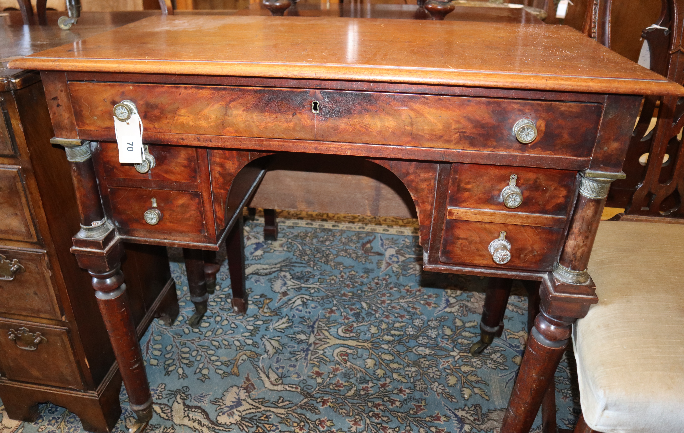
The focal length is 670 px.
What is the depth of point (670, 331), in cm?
104.0
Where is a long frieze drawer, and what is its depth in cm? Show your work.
Location: (344, 115)
Edges: (73, 98), (594, 131)
Span in pixels = √((594 - 73)² + (131 - 98)²) = 522 px
Actual span ≈ 82.4 cm
Depth = focal length · actual span / span in pixels = 670 · 82.4 / 522 = 105.8 cm
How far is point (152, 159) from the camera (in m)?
1.162
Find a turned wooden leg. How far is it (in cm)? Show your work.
Location: (108, 277)
Edges: (71, 140), (145, 427)
Span in pixels = √((145 - 71)² + (427 - 140)²) = 296 px
Actual span ≈ 54.9 cm
Depth = focal length · actual span / span in pixels = 670 · 54.9 / 296 = 124.3 cm
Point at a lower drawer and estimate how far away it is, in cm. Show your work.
Location: (483, 234)
Edges: (442, 241), (558, 248)
Span in pixels = √((558 - 442)² + (248 - 241)²) = 116 px
Actual span ≈ 19.7 cm
Depth = focal length · actual span / span in pixels = 670 · 19.7 / 116 = 113.8 cm
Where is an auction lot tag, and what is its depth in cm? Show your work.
Location: (129, 138)
Edges: (130, 115), (130, 162)
Span in pixels = 162 - 115 = 47 px
Actual span ≈ 7.7 cm
Depth = focal length · actual span / span in pixels = 670 · 7.7 / 47 = 109.8 cm
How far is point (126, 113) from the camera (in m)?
1.093
